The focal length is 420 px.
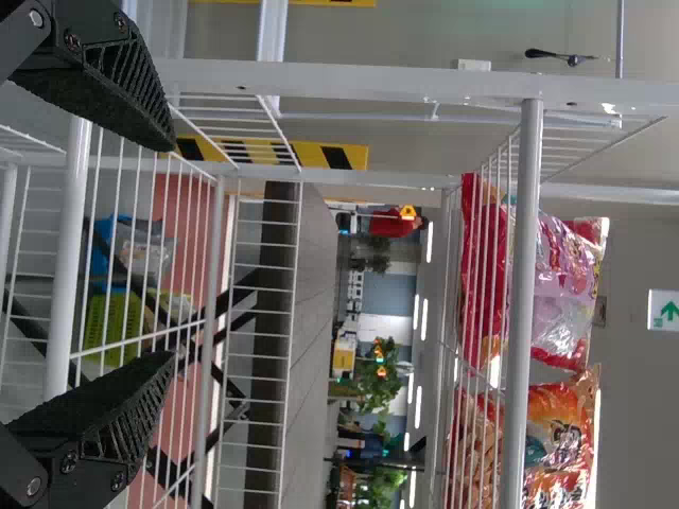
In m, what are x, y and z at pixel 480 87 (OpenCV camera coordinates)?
(0.075, -0.087, 0.220)

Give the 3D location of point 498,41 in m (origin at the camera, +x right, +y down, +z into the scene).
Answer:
(0.577, -0.757, 1.497)

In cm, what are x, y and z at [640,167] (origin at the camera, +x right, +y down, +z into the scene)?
(103.9, -28.8, 142.0)

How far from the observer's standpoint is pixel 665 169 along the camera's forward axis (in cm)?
141.4

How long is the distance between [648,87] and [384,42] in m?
1.476

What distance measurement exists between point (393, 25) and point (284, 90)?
1512 millimetres

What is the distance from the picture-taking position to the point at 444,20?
1.521 meters

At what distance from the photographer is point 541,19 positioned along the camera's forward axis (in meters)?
1.495

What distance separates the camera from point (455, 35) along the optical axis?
1.511 m

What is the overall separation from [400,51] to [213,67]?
4.799 feet

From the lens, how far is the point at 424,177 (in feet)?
1.559

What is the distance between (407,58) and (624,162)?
0.840m

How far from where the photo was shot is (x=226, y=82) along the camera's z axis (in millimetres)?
233

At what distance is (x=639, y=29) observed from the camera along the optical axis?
146.7 cm

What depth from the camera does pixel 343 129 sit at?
152.6cm

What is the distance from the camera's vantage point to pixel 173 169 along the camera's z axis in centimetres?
49.2

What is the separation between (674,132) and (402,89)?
1679mm

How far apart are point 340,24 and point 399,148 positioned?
1.721ft
